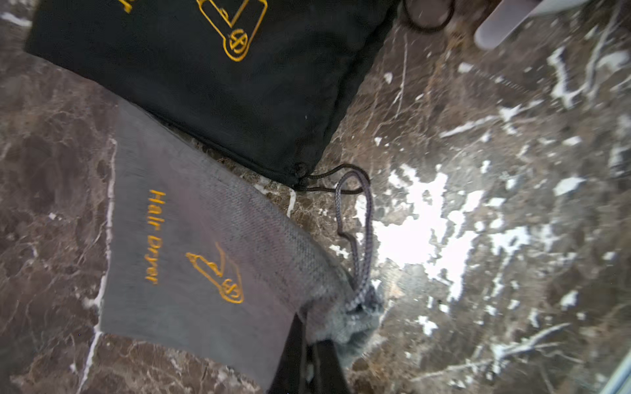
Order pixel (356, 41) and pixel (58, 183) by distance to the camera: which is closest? Pixel (356, 41).
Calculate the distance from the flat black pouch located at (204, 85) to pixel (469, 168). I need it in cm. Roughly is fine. Approximately 25cm.
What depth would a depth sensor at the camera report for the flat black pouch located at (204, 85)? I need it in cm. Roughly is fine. Approximately 19cm.
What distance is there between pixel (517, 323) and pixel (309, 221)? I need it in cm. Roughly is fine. Approximately 24cm.
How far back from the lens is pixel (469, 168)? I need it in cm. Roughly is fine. Approximately 21cm.
